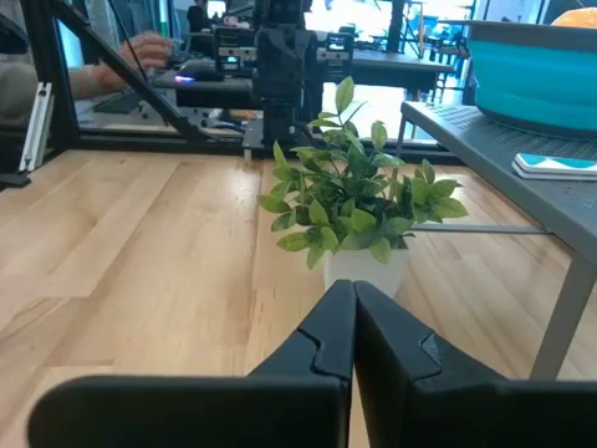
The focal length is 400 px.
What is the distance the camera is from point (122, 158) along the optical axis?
0.675 meters

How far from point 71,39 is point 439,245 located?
26.30 inches

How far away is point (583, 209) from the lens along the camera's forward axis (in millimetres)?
187

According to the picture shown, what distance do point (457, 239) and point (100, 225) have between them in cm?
42.1

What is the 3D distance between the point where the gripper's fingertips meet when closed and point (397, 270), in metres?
0.205

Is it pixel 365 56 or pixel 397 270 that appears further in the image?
pixel 365 56

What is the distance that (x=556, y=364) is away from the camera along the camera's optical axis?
185mm

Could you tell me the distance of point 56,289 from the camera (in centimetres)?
36.3

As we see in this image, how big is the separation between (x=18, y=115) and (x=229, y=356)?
69.9cm

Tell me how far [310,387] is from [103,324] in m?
0.338

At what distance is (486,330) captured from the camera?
0.342m

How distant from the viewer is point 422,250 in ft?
1.504

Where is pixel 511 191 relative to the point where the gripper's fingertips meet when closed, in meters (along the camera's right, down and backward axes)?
(0.105, -0.038, -0.114)

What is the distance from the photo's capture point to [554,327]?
182 millimetres

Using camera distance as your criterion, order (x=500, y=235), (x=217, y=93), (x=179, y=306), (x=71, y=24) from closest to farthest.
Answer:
(x=179, y=306), (x=500, y=235), (x=71, y=24), (x=217, y=93)

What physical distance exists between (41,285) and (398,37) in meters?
1.461

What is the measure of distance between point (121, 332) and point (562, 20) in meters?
0.449

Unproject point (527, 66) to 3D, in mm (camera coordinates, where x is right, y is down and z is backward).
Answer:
(176, -121, -299)

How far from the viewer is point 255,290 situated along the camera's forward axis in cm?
37.6

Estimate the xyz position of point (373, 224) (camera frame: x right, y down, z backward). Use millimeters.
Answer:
(52, 0, -275)

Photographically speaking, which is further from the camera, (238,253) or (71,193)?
(71,193)

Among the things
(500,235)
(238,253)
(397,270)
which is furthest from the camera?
(500,235)

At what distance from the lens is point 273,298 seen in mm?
368

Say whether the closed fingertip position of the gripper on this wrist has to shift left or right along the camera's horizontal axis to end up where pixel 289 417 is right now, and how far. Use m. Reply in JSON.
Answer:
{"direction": "left", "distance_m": 0.017}

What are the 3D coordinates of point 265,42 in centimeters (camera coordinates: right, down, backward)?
(-4.1, -22.8, -51.1)

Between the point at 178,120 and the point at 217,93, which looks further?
the point at 217,93

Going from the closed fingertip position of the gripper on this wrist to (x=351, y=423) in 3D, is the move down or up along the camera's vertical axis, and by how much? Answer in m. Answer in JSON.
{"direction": "down", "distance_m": 0.109}
